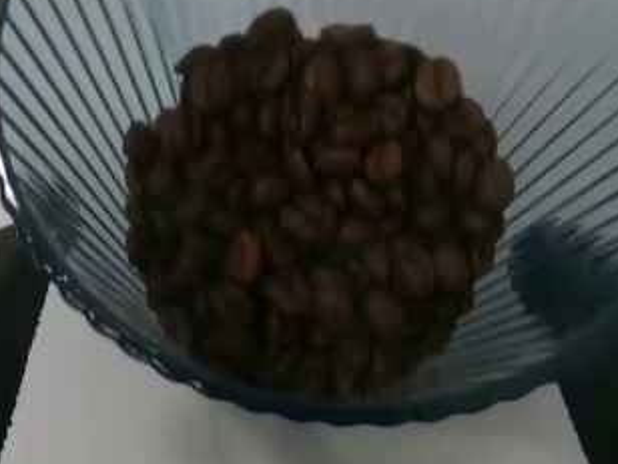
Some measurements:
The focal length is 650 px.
From the lens, the point at (215, 189) is about 12 centimetres away.
In this image, the depth of the point at (255, 95) is roughly 12 centimetres.
The real-world distance between the point at (283, 332) and the point at (221, 127) is approximately 4 centimetres.
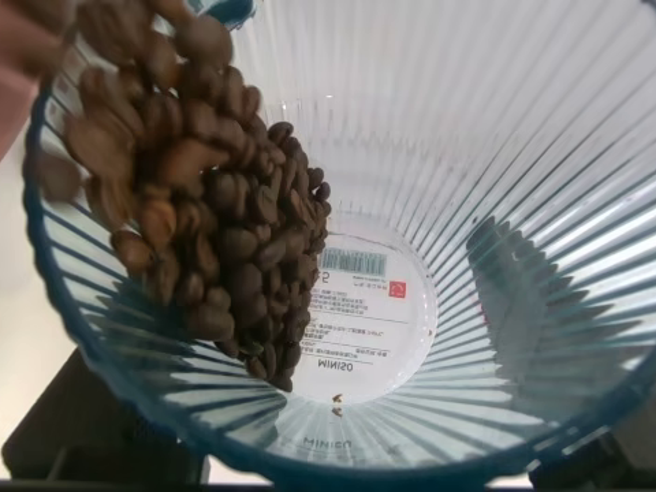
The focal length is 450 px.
From the lens, the point at (4, 323) is about 22 centimetres away.
In this image, the depth of the point at (8, 123) is roughly 10 centimetres.
The real-world distance between the point at (25, 362) and the point at (4, 323) is approximately 4 centimetres.
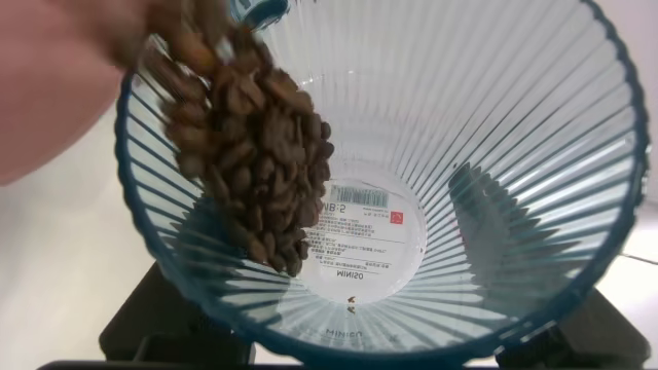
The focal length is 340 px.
From the lens, the point at (16, 83) is about 10 centimetres away.
In this image, the depth of the point at (102, 210) is roughly 24 centimetres.
The real-world distance between the point at (96, 172) and the point at (16, 83) is approximately 13 centimetres.
